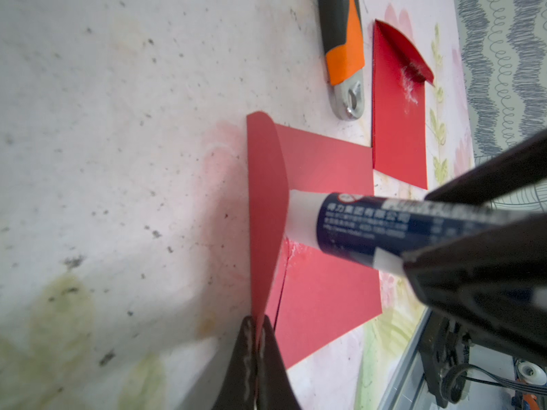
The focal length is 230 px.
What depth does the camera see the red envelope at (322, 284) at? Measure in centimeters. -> 13.2 cm.
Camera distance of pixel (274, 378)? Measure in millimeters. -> 66 mm.
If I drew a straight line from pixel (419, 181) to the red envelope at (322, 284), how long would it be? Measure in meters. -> 0.165 m.
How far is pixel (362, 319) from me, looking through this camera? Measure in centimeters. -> 16.1 cm.
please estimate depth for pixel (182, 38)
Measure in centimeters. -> 8.1 cm.
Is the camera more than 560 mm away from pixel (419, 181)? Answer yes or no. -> No.
